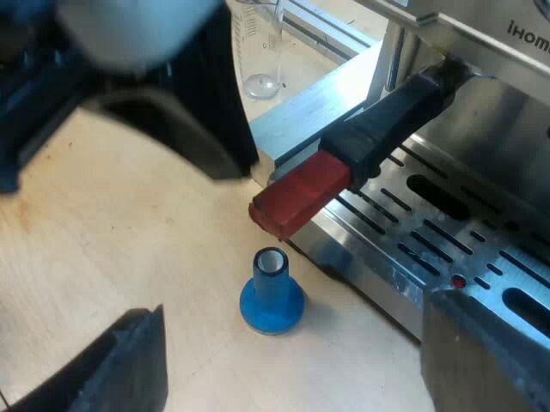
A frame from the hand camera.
Do you know how wide the tamper near (271, 299) is in metres?
=> 0.048m
Can you see whether the espresso machine near (494, 146) or the handle near (388, 120) is farther from the camera?
=> the espresso machine
